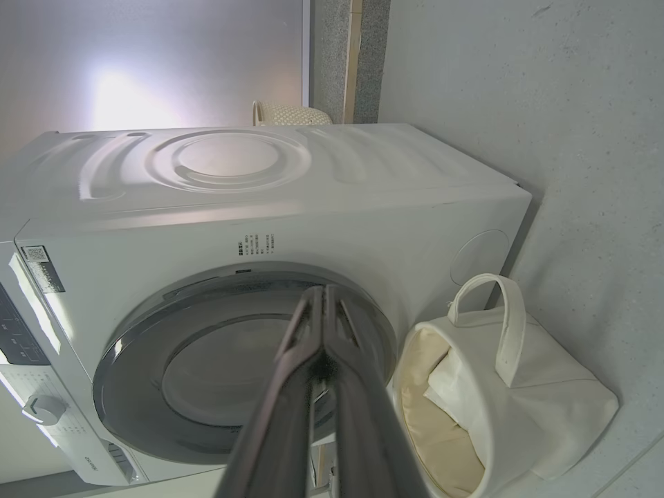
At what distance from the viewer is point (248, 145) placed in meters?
0.575

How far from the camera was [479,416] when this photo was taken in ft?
1.294

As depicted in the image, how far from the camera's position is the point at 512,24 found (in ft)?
1.661

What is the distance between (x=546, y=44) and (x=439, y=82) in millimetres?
231

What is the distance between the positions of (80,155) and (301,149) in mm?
343

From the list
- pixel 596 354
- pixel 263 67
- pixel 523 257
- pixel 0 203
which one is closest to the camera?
pixel 0 203

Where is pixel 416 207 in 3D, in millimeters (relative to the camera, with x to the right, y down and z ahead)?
(107, -54, 437)

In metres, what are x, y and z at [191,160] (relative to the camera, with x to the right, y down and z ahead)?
(-0.213, -0.134, 0.506)

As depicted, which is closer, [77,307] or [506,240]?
[77,307]

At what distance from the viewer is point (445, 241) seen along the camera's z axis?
1.581 ft

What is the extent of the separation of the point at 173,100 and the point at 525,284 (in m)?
1.047

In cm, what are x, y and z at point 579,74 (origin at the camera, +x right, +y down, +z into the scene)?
(31.8, -22.5, 42.8)

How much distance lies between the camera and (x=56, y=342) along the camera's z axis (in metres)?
0.396

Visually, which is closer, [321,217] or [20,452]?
[321,217]

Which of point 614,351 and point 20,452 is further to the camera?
point 20,452

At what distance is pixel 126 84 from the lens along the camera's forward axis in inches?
37.36

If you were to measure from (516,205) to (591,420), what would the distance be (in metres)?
0.287

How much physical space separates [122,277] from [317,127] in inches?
18.90

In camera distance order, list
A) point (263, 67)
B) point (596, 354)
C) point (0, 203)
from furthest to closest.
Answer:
point (263, 67) → point (596, 354) → point (0, 203)

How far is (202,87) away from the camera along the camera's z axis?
39.91 inches

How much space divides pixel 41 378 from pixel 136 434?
166 mm

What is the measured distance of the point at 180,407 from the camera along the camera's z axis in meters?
0.542

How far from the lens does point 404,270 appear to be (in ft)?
1.603
